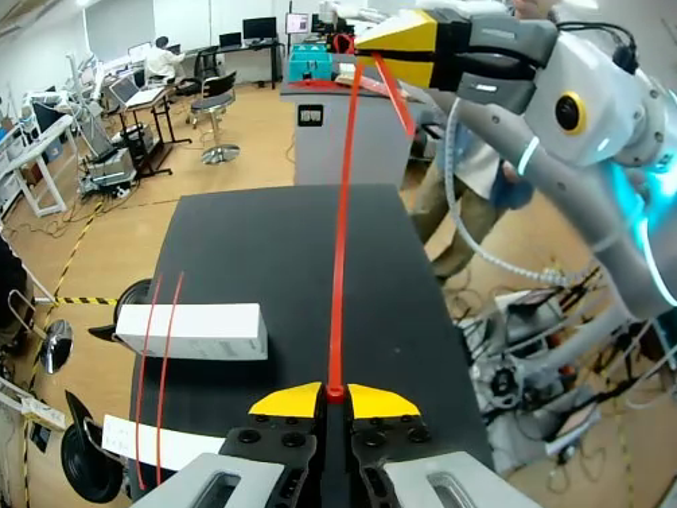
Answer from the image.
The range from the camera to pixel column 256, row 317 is 44 centimetres.
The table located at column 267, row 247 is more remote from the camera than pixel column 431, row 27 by 57 centimetres.
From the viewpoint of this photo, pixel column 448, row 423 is 44 centimetres away.
